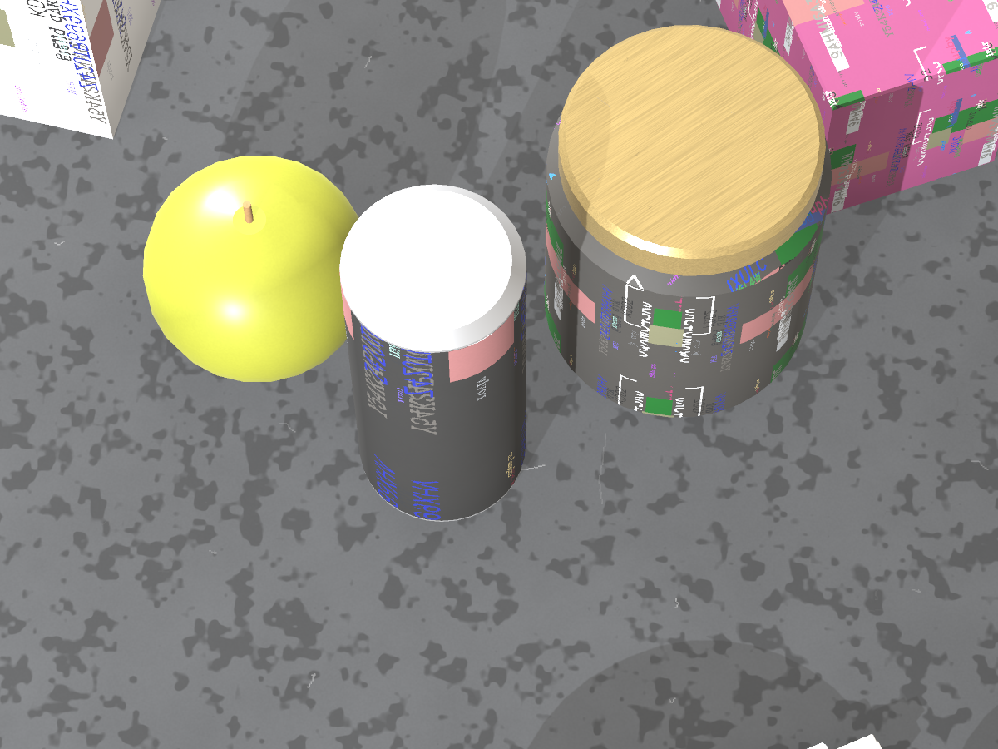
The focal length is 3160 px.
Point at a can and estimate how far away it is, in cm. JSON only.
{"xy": [437, 349], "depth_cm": 88.4}
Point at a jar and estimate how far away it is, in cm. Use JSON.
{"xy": [684, 220], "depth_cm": 92.0}
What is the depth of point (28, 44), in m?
1.015
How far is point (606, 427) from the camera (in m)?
1.016
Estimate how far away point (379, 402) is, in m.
0.930
